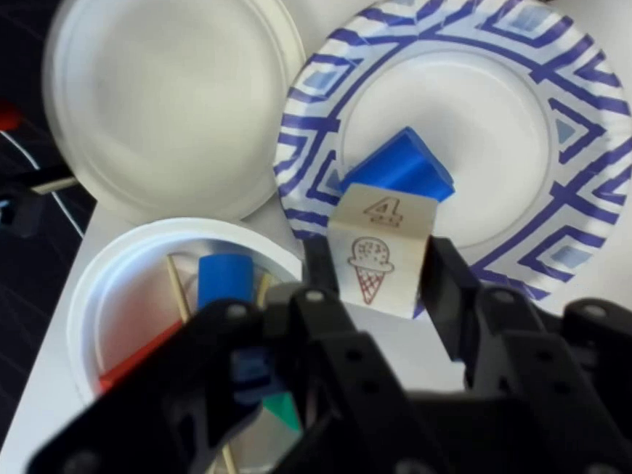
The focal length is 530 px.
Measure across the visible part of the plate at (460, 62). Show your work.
Actual size ≈ 14.1 cm
Edge pixels: (293, 84), (631, 171)
Size in pixels = √((631 - 293)² + (171 - 84)²) = 349 px
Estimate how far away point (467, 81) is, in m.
0.245
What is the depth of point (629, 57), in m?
0.232
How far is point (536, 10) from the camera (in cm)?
21.0
